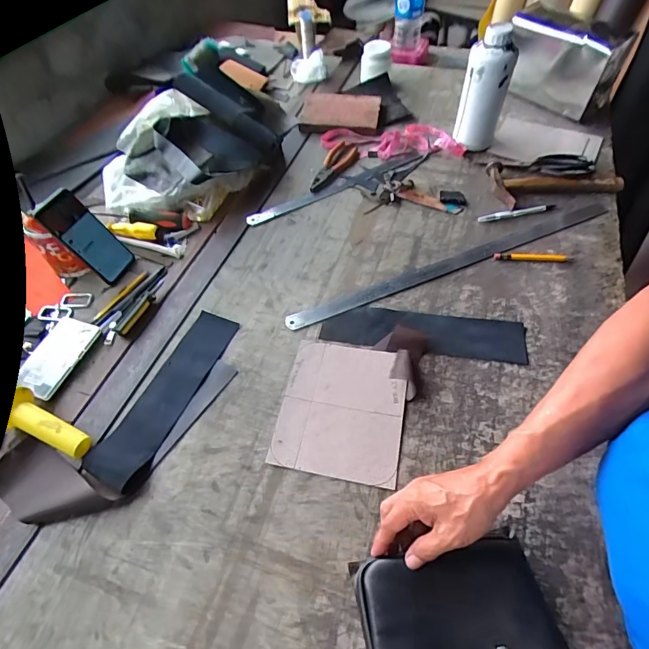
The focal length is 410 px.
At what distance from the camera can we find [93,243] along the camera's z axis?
2.237ft

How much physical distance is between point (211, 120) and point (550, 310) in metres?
0.772

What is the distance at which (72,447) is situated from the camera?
0.515m

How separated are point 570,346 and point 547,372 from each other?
0.063 m

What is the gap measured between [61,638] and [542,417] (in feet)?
1.757

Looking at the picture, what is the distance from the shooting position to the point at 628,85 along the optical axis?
145.6 centimetres

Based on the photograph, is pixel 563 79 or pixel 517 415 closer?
pixel 517 415

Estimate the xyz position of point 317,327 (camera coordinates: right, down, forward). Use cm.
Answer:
(-1.1, 0.5, 64.1)

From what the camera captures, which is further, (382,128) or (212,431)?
(382,128)

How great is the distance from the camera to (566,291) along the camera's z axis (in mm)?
667

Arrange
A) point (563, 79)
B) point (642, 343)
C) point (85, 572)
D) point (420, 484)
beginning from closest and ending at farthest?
point (642, 343)
point (420, 484)
point (85, 572)
point (563, 79)

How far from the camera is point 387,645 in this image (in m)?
0.383

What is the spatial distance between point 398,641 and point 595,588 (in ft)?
0.730

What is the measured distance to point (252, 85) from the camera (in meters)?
1.091

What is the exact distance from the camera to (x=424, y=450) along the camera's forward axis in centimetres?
52.2

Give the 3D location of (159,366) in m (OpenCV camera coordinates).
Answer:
(-0.244, 0.063, 0.604)

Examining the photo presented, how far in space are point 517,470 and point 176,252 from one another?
646 mm

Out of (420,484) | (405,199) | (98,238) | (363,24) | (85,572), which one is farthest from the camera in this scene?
(363,24)

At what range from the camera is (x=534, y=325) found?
630mm

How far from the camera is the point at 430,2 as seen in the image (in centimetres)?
187.1

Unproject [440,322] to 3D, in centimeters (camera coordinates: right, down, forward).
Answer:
(18.2, -0.3, 63.6)

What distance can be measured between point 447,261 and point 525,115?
55.6cm

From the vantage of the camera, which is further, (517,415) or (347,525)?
(517,415)
